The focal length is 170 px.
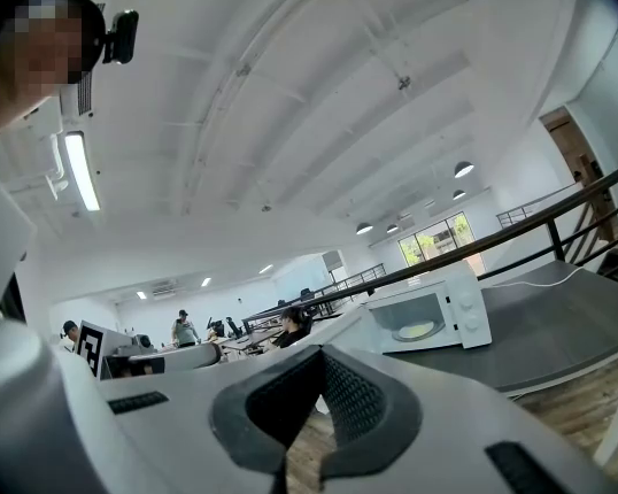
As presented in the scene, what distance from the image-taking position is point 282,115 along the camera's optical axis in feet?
8.277

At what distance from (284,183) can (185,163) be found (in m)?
2.363

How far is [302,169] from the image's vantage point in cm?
404.1

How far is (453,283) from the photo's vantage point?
1.446ft

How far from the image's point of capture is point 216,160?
9.480 feet

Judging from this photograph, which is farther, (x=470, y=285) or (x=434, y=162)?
(x=434, y=162)

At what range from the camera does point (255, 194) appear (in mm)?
4285

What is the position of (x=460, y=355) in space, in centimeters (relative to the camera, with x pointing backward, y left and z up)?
(-39.2, -50.1, -35.6)

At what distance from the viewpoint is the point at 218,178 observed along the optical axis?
3327mm

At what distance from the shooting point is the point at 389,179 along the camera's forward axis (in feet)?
17.141

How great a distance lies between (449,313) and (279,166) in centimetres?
397.4

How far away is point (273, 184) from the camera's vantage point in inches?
165.79

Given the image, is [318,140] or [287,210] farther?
[287,210]

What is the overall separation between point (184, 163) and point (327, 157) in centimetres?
294.2

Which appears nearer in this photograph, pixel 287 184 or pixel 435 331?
pixel 435 331

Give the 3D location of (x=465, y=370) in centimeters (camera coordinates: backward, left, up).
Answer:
(-31.9, -45.7, -35.6)

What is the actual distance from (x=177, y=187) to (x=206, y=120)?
4.872 feet

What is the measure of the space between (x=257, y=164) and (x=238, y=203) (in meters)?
1.314

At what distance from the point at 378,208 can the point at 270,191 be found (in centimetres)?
422.1

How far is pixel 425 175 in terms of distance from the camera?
511.0 cm

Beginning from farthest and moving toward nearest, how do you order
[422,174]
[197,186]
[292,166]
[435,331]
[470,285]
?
[422,174] > [292,166] > [197,186] > [435,331] > [470,285]

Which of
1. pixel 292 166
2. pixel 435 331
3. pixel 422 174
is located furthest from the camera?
pixel 422 174

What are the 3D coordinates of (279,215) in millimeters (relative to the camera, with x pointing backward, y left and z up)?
(-5063, 859, 927)
